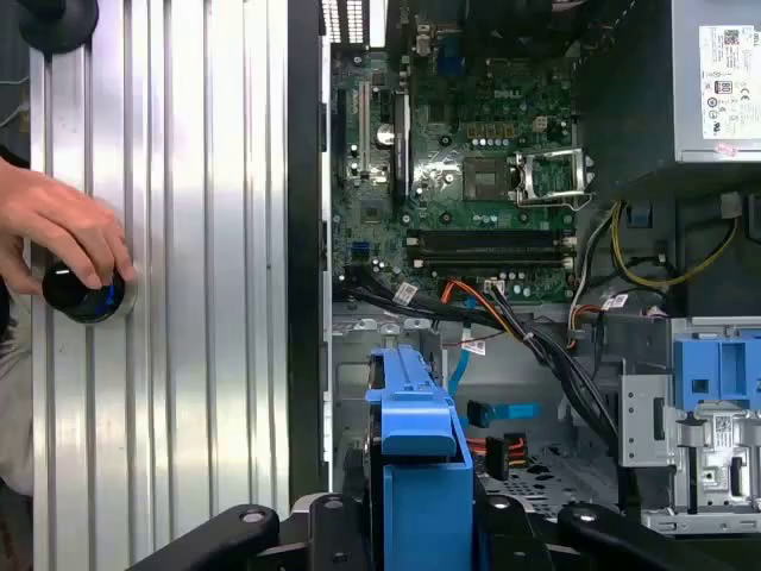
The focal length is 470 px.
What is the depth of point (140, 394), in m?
0.470
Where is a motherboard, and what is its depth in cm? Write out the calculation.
Position in the image: (432, 130)
Endpoints: (453, 33), (453, 276)
Apparent size = 276 − 33 = 243 px
True size ≈ 22.3 cm
Depth = focal length × true size / apparent size = 470 × 22.3 / 243 = 43.1 cm
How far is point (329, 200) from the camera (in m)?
0.308
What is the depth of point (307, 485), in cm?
29.4
